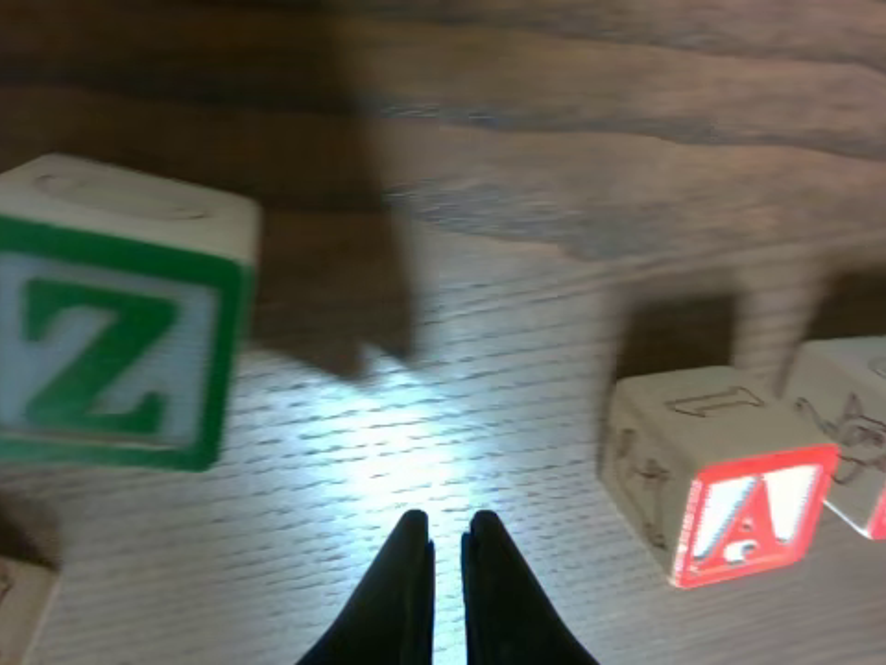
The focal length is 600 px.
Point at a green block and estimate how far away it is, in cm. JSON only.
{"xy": [96, 261], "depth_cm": 6.2}
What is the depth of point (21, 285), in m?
0.061
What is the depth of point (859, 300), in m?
0.133
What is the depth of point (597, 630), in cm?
16.0
